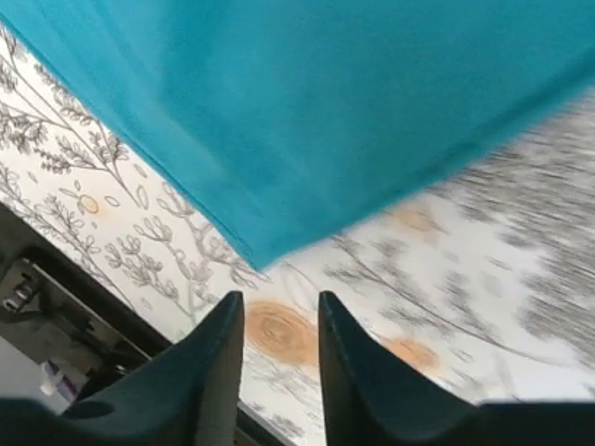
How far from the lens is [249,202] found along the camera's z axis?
0.20m

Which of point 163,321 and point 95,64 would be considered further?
point 163,321

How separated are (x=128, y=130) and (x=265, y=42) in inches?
2.63

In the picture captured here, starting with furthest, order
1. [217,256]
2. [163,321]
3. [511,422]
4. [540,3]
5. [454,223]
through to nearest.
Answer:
[163,321] → [217,256] → [454,223] → [540,3] → [511,422]

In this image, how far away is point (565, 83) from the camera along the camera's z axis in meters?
0.14

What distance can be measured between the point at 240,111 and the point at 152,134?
38mm

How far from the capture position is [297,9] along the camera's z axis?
0.15 metres

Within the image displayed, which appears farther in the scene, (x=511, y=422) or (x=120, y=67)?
(x=120, y=67)

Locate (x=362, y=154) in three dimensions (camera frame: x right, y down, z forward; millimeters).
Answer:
(19, -20, 171)

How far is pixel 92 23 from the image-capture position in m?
0.18

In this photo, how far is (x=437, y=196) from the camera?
172mm

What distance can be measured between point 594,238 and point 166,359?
0.12 m

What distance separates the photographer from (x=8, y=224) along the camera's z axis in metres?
0.27

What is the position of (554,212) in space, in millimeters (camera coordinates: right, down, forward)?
(72, -3, 161)

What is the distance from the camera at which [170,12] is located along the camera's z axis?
164mm

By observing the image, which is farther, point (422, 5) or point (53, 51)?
point (53, 51)

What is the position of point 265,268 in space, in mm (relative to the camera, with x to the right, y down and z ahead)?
(-12, 17, 221)

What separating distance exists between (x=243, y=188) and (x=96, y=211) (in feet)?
0.25

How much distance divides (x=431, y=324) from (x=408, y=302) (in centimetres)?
1.3

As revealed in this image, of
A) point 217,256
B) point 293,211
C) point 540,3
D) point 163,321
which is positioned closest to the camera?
point 540,3

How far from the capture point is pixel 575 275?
0.561 ft

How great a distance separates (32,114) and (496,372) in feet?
0.65

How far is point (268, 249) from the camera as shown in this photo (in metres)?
0.21
